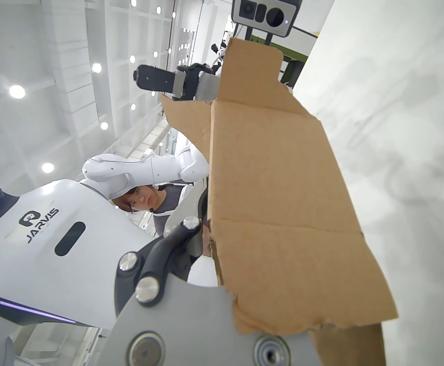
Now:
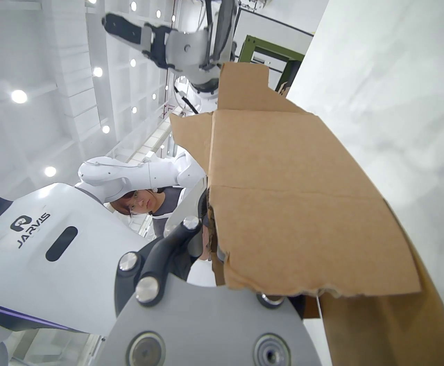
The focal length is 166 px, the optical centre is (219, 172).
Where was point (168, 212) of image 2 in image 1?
[169, 210]
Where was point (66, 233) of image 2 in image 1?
[74, 228]
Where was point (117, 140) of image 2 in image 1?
[116, 137]
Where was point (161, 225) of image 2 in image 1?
[162, 222]
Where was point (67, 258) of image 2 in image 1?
[74, 253]
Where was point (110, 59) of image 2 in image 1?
[109, 54]
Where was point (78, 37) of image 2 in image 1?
[78, 32]
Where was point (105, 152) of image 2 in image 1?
[103, 148]
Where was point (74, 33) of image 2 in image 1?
[73, 28]
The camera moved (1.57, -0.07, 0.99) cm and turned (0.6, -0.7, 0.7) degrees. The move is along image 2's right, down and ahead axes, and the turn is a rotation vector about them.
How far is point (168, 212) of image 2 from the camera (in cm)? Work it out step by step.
Same point in image 1: (169, 210)
Lens distortion: small
With the camera's turn undone = (169, 210) rotated by (-0.6, 0.7, -0.7) degrees = (172, 212)
Shift in x = 172 - 168 = 4 px, too small to triangulate
Depth by eye ≈ 84.4 cm
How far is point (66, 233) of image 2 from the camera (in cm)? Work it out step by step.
Same point in image 1: (74, 228)
Lens distortion: too large to triangulate
Depth by eye ≈ 29.5 cm
